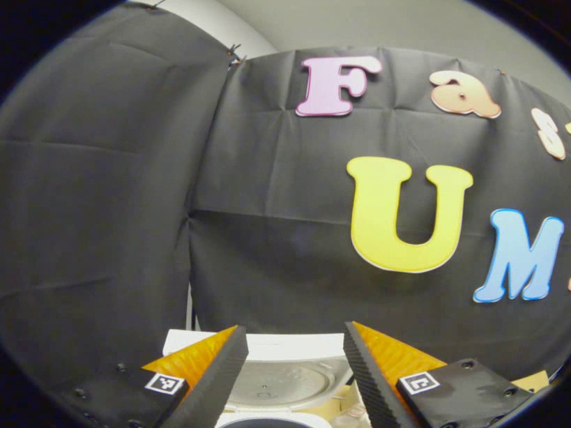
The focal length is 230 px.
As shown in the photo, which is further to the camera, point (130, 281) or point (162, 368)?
point (130, 281)

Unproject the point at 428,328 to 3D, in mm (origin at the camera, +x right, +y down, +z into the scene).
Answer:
(415, 374, 467)

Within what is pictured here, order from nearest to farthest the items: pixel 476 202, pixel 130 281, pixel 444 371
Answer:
pixel 444 371
pixel 476 202
pixel 130 281

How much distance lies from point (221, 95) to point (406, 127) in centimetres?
76.9

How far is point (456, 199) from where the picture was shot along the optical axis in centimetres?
46.3

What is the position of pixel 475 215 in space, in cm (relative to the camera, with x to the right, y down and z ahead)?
(51.3, -0.7, 44.0)

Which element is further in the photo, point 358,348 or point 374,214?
point 374,214

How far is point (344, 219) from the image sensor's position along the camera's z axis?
0.587m

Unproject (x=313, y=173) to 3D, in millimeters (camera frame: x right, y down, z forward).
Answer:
(81, -135, 643)

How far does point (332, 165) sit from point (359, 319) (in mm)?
518

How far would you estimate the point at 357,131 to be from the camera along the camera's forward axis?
2.015ft

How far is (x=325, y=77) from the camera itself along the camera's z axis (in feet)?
2.243

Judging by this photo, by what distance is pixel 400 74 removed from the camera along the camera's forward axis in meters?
0.570

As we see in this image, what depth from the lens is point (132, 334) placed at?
0.485 meters

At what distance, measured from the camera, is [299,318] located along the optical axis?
61.1cm

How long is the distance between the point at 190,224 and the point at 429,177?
0.794m

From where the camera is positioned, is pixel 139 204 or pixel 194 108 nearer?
pixel 139 204

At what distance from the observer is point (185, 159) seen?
73.1cm

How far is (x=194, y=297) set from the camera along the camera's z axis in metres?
0.762

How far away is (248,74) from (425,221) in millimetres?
996

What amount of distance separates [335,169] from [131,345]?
3.004 feet

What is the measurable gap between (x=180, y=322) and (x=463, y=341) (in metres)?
1.002

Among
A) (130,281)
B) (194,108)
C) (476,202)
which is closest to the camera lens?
(476,202)
